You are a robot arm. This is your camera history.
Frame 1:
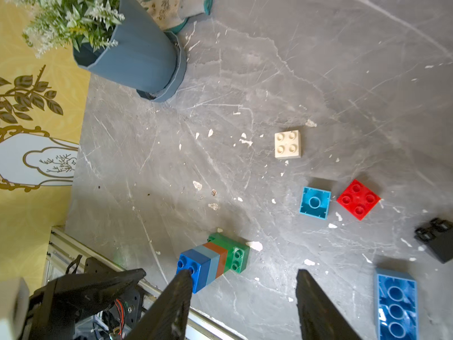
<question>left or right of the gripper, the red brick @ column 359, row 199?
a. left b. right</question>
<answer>b</answer>
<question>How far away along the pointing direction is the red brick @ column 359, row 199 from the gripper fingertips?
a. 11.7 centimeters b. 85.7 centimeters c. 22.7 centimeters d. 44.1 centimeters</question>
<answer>a</answer>
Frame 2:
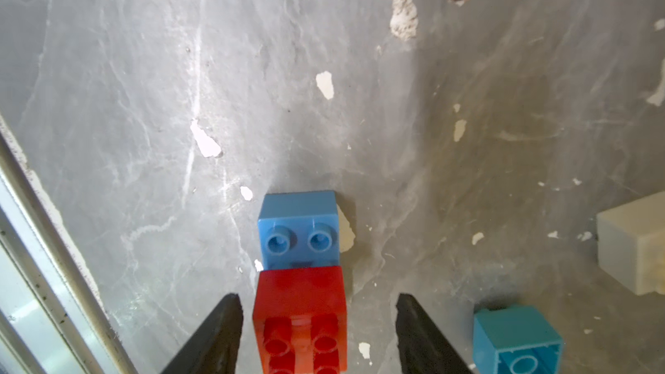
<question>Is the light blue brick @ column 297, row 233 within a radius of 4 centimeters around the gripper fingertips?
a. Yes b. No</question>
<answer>a</answer>
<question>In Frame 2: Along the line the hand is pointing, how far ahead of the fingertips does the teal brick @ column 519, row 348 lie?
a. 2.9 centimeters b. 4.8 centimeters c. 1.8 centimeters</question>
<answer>c</answer>
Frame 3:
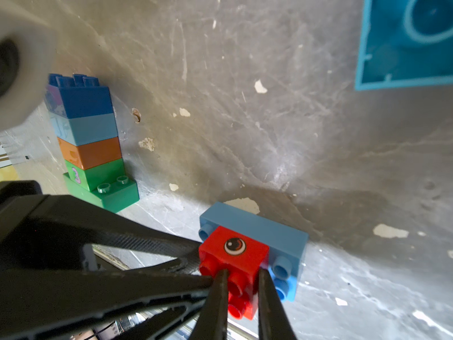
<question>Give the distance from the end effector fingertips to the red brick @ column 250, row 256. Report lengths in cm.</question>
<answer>1.6 centimeters</answer>
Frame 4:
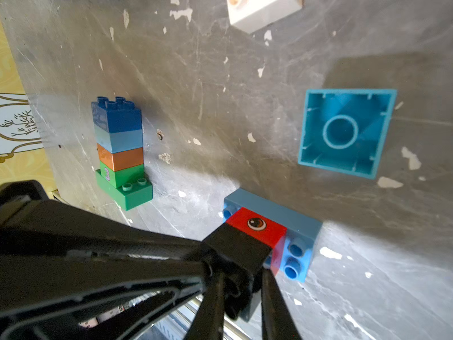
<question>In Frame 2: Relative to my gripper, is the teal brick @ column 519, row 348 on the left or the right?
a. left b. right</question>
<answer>b</answer>
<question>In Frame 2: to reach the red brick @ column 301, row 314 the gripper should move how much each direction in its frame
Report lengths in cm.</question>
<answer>left: 0.5 centimeters; down: 0.2 centimeters; forward: 0.0 centimeters</answer>
